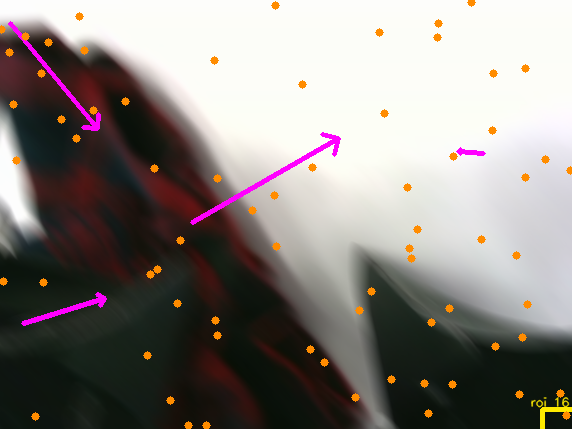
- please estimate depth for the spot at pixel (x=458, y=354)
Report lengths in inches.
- 2.5 in
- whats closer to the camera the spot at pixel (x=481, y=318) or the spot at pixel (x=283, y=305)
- the spot at pixel (x=481, y=318)
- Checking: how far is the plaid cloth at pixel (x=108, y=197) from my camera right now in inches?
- 6.4 in
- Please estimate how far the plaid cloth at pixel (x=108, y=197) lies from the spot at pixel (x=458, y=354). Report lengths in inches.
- 6.1 in
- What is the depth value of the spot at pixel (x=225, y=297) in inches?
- 5.9 in
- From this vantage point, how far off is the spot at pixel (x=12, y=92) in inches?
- 6.5 in
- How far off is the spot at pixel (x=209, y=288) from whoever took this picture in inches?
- 6.0 in
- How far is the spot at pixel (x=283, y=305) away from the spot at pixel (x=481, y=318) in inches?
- 3.6 in
